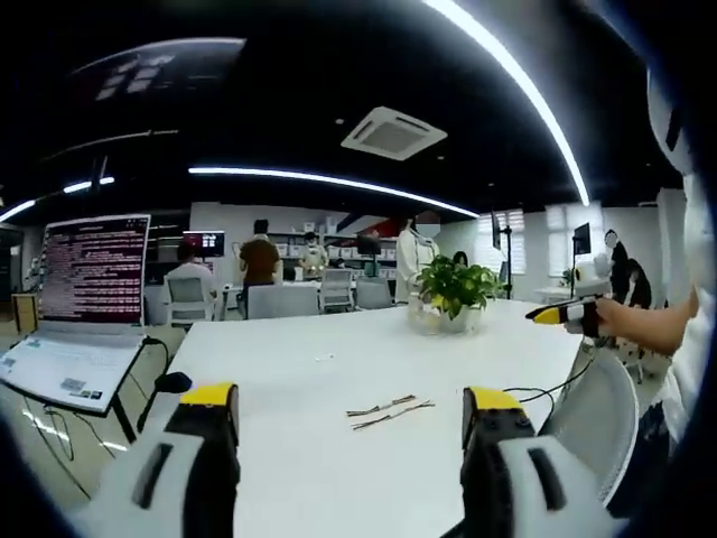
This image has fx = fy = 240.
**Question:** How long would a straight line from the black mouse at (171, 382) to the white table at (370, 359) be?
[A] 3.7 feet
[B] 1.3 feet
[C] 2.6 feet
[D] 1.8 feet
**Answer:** D

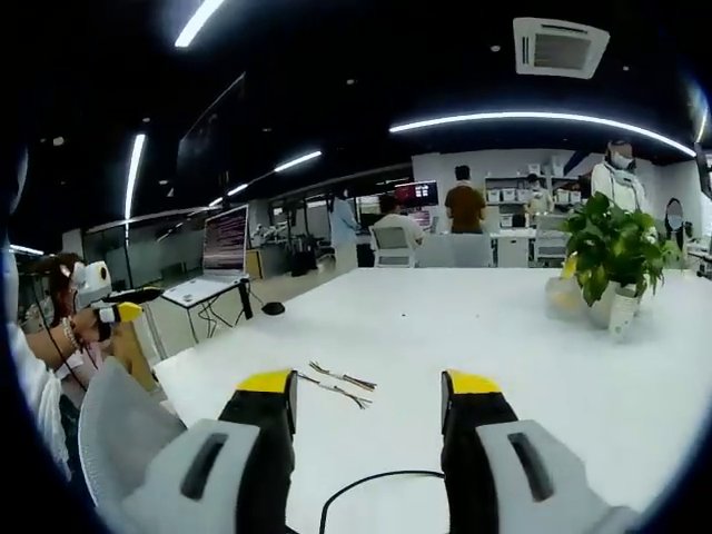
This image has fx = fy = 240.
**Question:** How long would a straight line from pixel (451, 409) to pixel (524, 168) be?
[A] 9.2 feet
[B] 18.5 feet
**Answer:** B

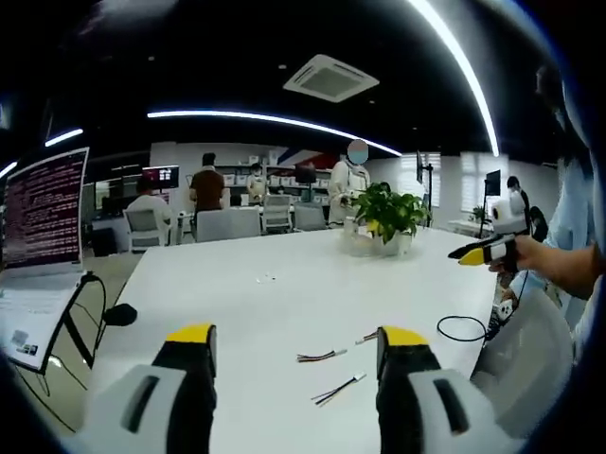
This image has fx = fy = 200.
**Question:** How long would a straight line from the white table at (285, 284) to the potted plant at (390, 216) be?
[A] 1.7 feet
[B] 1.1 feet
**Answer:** A

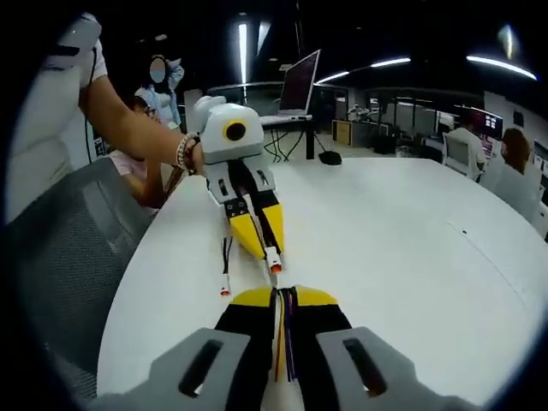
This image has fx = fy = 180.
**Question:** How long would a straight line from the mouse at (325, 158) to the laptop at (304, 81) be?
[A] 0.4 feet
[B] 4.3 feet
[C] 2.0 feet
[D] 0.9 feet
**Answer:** D

